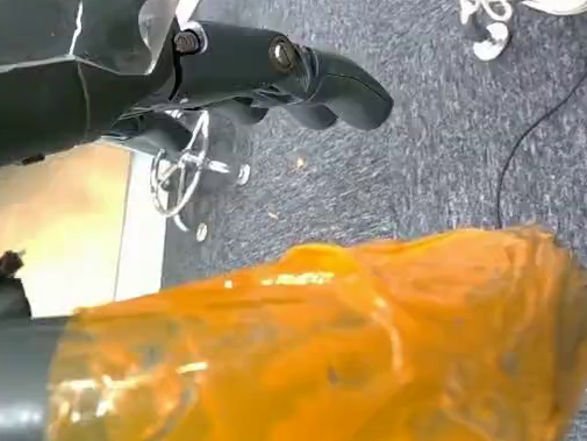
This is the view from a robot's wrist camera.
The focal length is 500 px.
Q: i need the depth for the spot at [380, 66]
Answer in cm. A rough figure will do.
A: Approx. 69 centimeters.
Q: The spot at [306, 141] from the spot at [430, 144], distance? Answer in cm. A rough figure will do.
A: Approx. 23 centimeters.
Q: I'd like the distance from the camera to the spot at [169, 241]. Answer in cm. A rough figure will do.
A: Approx. 106 centimeters.
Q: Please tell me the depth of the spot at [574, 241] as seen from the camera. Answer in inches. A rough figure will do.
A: Approx. 19 inches.
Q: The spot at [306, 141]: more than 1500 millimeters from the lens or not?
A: No.
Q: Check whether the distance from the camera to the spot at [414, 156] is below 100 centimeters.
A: Yes.
